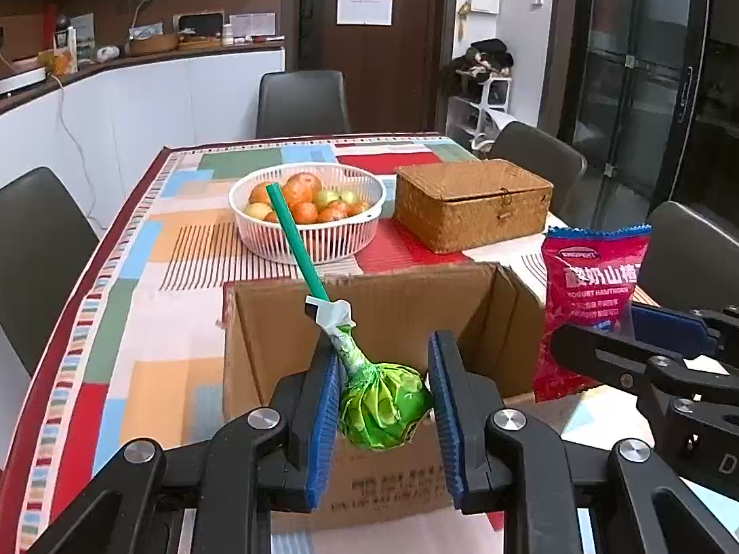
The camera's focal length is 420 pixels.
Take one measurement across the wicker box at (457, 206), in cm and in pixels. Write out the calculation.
Actual span ≈ 28.1 cm
Opposite edges: (394, 212), (550, 198)
Span in pixels = √((550 − 394)² + (212 − 198)²) = 157 px
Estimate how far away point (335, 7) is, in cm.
215.2
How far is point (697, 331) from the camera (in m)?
0.13
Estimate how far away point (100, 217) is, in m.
1.52
